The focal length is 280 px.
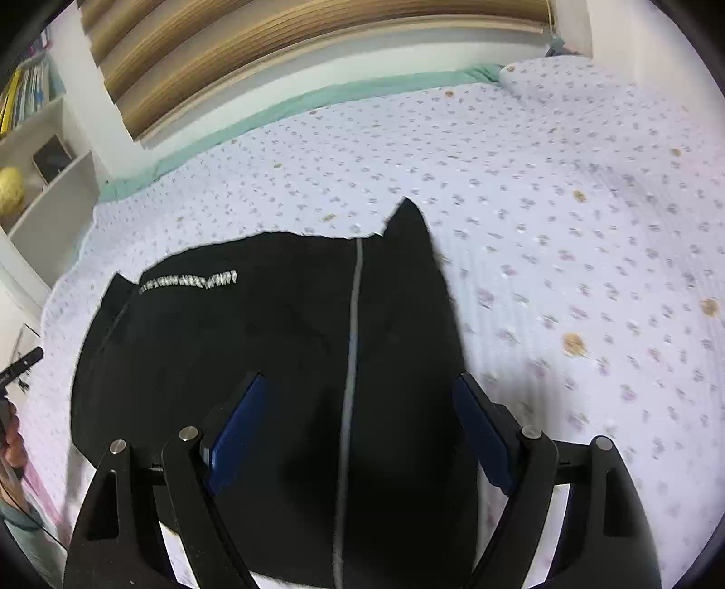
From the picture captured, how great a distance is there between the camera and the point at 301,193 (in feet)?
1.34

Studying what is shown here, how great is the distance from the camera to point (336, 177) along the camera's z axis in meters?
0.40

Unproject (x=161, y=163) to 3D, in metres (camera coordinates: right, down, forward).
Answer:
(-0.752, -0.532, 0.739)

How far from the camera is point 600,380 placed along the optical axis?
14.8cm

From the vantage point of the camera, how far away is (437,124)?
1.386 feet

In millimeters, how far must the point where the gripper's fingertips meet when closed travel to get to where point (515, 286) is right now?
163

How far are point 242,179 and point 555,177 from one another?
56.9cm

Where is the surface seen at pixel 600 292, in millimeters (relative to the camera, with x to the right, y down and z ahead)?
(208, -13, 185)

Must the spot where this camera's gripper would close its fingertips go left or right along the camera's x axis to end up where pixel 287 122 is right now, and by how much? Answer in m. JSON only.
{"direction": "left", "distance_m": 0.201}

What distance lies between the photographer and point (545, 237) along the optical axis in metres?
0.23

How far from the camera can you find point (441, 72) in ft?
1.74

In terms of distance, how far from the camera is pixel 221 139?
0.67m

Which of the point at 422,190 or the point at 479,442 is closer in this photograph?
the point at 479,442

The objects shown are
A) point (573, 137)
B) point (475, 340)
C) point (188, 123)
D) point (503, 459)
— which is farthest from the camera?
point (188, 123)

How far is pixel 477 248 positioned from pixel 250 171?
0.51 metres

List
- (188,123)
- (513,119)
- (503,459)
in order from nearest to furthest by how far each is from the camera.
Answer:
(503,459), (513,119), (188,123)

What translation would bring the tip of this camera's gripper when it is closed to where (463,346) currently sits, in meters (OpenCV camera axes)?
(0.072, -0.007, 0.069)

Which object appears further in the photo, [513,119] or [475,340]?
[513,119]

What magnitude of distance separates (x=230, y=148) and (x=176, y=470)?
0.81 m

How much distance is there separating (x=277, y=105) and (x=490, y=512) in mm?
947

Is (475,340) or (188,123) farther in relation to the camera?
(188,123)

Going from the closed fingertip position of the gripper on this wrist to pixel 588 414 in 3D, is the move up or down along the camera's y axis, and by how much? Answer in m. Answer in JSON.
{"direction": "down", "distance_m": 0.038}

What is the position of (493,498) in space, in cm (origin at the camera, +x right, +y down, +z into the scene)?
(7.8, 11.7, 13.0)

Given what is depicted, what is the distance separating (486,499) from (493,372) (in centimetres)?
8.8

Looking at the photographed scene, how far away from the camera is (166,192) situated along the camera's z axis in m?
0.65

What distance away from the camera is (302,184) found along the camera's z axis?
424mm

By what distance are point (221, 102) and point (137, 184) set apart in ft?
1.60
